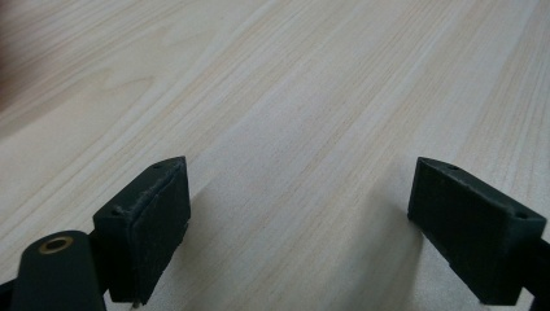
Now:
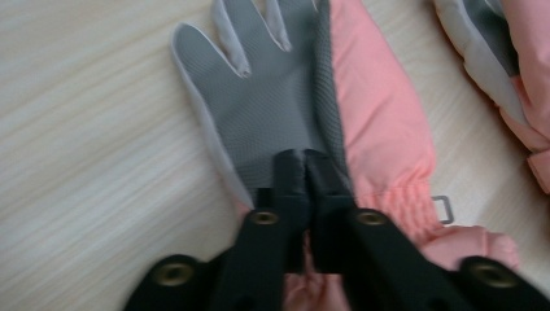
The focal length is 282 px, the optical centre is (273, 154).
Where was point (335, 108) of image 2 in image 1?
out of view
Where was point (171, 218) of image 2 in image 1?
[74, 69]
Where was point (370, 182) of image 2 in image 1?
out of view
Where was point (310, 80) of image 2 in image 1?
out of view
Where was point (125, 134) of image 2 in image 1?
[30, 19]
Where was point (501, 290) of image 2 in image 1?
on the gripper
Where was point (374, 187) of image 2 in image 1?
out of view
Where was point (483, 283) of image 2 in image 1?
on the gripper
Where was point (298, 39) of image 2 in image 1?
out of view
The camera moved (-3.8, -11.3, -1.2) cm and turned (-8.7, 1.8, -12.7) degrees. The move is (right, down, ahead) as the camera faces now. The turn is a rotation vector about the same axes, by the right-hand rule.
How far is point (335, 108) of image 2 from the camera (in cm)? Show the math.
In image 1: out of view, so can't triangulate
Depth by eye ≈ 12.7 cm
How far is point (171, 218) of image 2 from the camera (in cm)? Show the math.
In image 1: (74, 69)
Lens distortion: small
With the camera's turn undone = (74, 69) rotated by (8.7, -1.8, 12.7) degrees = (76, -31)
Shift in y = -31 - 218 = -249 px
Pixels from centre = -31 - 154 = -185 px
Depth = (focal length * move down - pixels from centre * move ahead) / shift = (282 * (-11.3) - (-185) * (-1.2)) / (-249) = (-3186.6 - 222) / (-249) = -3408.6 / (-249) = 13.7 cm
